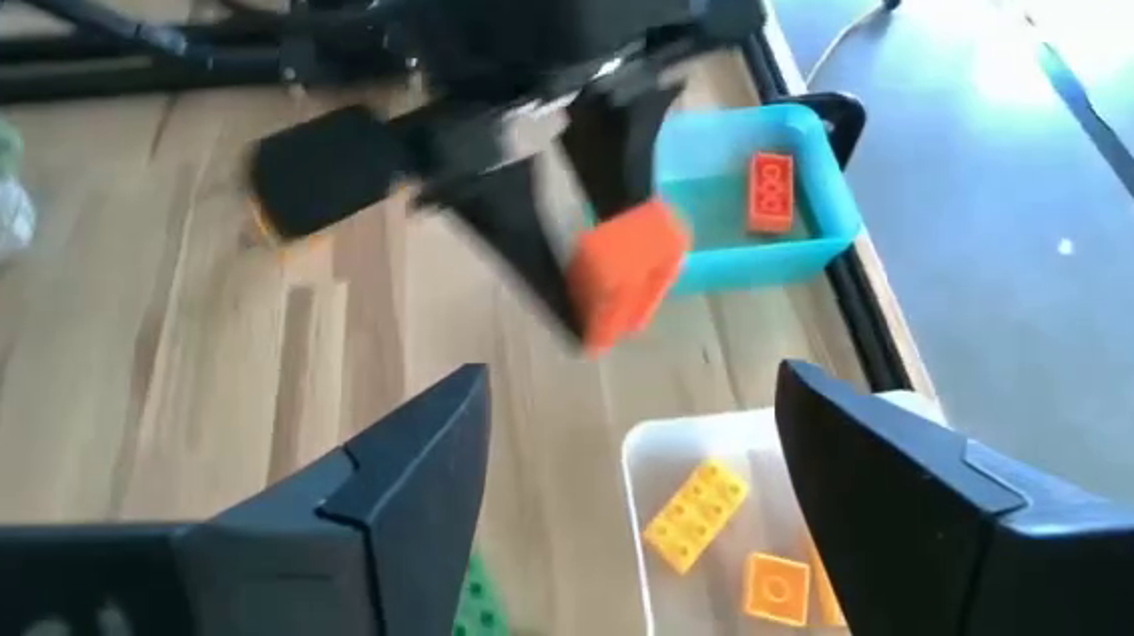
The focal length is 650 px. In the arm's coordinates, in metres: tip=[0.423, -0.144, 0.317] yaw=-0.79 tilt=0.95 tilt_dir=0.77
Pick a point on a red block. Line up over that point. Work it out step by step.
Red block: pixel (771, 193)
Going straight down, the gripper lands at: (589, 616)
Offset right in the picture: about 0.141 m
Offset up in the picture: about 0.291 m
Picture right, in the arm's axes = (cos(yaw), sin(yaw)) = (cos(-0.79), sin(-0.79)) = (0.704, -0.710)
Picture up, in the arm's axes = (-sin(yaw), cos(yaw)) = (0.710, 0.704)
Move = offset right * picture right + offset up * picture up = 0.141 * (0.704, -0.710) + 0.291 * (0.710, 0.704) = (0.306, 0.105) m
New position = tip + move = (0.423, -0.144) + (0.306, 0.105) = (0.729, -0.039) m
Length of the move = sqrt(0.306^2 + 0.105^2) = 0.324 m
Lined up to begin with (within 0.02 m)? 0.324 >= 0.02, so no
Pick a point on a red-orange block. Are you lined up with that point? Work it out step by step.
Red-orange block: pixel (625, 273)
Going straight down, the gripper lands at: (589, 616)
Offset right in the picture: about 0.007 m
Offset up in the picture: about 0.082 m
Picture right, in the arm's axes = (cos(yaw), sin(yaw)) = (cos(-0.79), sin(-0.79)) = (0.704, -0.710)
Picture up, in the arm's axes = (-sin(yaw), cos(yaw)) = (0.710, 0.704)
Move = offset right * picture right + offset up * picture up = 0.007 * (0.704, -0.710) + 0.082 * (0.710, 0.704) = (0.063, 0.053) m
New position = tip + move = (0.423, -0.144) + (0.063, 0.053) = (0.486, -0.091) m
Length of the move = sqrt(0.063^2 + 0.053^2) = 0.082 m
Lined up (within 0.02 m)? 0.082 >= 0.02, so no
